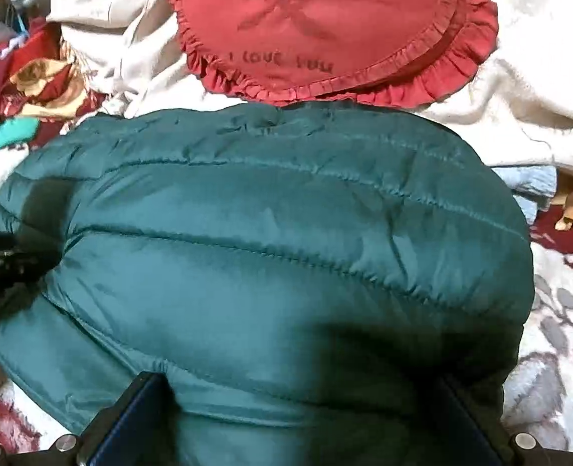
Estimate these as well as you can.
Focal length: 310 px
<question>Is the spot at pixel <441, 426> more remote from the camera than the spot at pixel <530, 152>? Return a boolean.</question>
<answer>false</answer>
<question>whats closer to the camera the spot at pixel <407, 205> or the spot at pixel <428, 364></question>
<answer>the spot at pixel <428, 364></answer>
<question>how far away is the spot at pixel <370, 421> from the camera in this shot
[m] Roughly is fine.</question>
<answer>0.08 m</answer>
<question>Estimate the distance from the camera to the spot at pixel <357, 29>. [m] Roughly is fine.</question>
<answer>0.30 m</answer>
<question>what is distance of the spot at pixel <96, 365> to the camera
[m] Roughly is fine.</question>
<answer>0.10 m</answer>
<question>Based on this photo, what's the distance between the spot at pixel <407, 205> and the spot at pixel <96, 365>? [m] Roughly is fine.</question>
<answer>0.15 m</answer>
